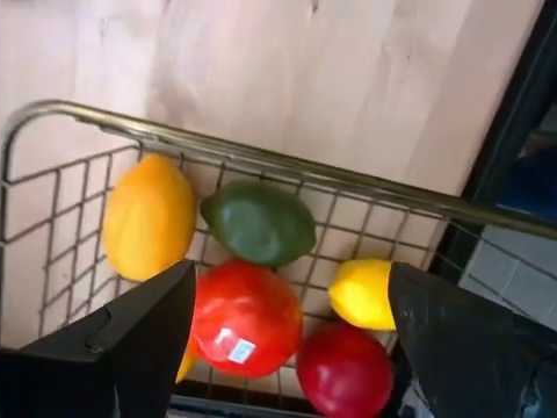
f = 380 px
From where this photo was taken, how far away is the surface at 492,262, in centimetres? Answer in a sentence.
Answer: The estimated depth of the surface at 492,262 from the camera is 30.6 centimetres.
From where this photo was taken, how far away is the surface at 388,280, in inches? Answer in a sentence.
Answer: Measured from the camera, the surface at 388,280 is 3.8 inches away.
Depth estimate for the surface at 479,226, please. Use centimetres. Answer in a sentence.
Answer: From the viewpoint of this photo, the surface at 479,226 is 29.4 centimetres away.
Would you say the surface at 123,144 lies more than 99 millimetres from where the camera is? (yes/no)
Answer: yes
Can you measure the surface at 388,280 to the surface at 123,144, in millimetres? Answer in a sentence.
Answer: The distance of the surface at 388,280 from the surface at 123,144 is about 209 millimetres.
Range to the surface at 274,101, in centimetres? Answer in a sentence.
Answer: Seen from the camera, the surface at 274,101 lies at a depth of 25.3 centimetres.
